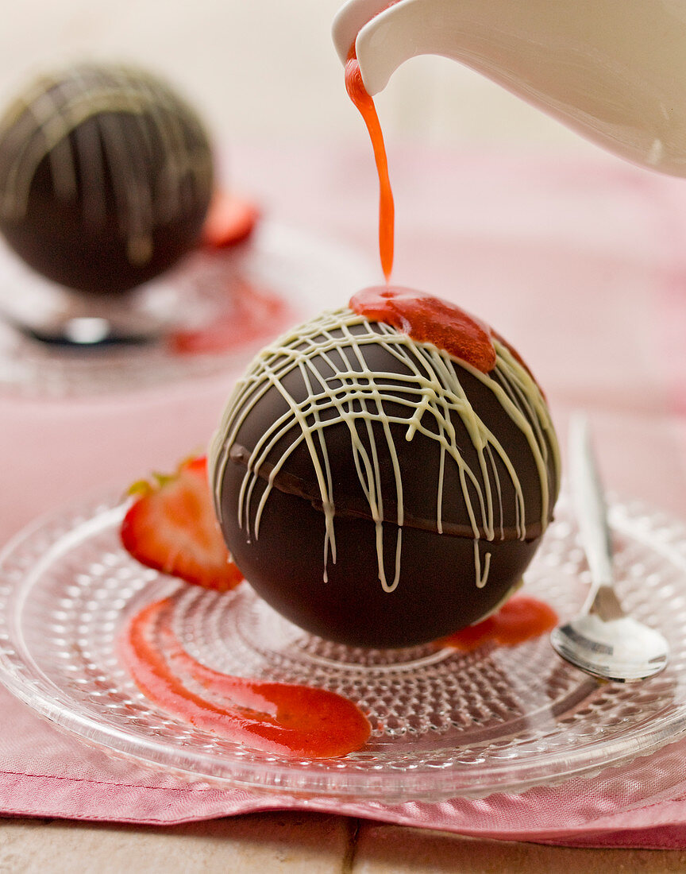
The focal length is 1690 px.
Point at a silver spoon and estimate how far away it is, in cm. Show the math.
Location: (603, 606)
Edge pixels: (574, 418), (618, 680)
Apparent size = √((618 − 574)² + (680 − 418)²) = 266 px
Real size ≈ 6.1 cm
Depth = focal length × real size ÷ apparent size = 1690 × 6.1 ÷ 266 = 38.8 cm
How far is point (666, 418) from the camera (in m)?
0.516
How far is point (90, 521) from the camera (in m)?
0.431
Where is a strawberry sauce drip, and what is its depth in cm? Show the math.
Location: (237, 696)
Edge pixels: (121, 645), (358, 748)
Apparent size = √((358 − 121)² + (748 − 645)²) = 258 px
Real size ≈ 5.6 cm
Depth = focal length × real size ÷ apparent size = 1690 × 5.6 ÷ 258 = 36.7 cm
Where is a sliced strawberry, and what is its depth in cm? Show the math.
Location: (180, 527)
Edge pixels: (154, 479), (218, 591)
Apparent size = √((218 − 154)² + (591 − 479)²) = 129 px
Real size ≈ 3.1 cm
Depth = focal length × real size ÷ apparent size = 1690 × 3.1 ÷ 129 = 40.6 cm
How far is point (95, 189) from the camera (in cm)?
52.1
